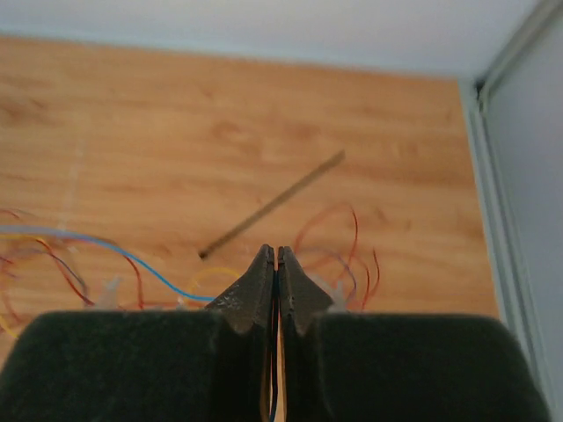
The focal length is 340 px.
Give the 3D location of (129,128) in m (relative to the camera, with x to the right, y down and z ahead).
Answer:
(-0.218, -0.117, 0.496)

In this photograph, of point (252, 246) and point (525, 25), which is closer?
point (252, 246)

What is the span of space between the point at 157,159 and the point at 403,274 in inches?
14.17

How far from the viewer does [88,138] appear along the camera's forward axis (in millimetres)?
487

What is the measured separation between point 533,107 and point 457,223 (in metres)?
0.212

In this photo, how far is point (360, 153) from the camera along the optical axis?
495 millimetres

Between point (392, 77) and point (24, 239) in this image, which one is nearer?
point (24, 239)

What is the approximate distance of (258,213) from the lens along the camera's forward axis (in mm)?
448

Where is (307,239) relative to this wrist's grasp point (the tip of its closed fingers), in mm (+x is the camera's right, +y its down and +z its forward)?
(43, 19, 286)

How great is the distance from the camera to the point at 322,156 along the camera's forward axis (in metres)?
0.490

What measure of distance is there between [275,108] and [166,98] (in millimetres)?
168

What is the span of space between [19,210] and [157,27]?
1.161ft

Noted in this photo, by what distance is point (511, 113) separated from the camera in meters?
0.533

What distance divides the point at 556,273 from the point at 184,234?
0.464 meters

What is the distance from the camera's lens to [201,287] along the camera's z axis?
0.404m

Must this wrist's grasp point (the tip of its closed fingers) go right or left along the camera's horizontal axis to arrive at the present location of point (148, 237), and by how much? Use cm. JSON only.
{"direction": "left", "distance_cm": 15.7}

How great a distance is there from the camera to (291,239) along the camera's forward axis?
0.435m

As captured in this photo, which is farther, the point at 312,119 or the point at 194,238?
the point at 312,119

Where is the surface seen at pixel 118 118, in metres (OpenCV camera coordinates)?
(-0.238, -0.134, 0.504)

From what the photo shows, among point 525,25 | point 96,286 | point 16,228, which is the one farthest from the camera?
point 525,25

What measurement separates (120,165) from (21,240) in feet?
0.489

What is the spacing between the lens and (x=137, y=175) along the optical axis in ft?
1.523

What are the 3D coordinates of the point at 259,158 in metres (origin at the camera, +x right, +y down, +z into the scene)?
(-0.028, -0.071, 0.483)

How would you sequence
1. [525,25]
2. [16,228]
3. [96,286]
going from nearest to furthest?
[96,286], [16,228], [525,25]

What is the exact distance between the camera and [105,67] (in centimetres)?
54.5

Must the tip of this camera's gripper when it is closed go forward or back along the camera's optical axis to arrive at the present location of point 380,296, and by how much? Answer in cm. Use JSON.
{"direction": "forward", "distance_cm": 25.9}

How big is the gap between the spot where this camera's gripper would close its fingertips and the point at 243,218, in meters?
0.297
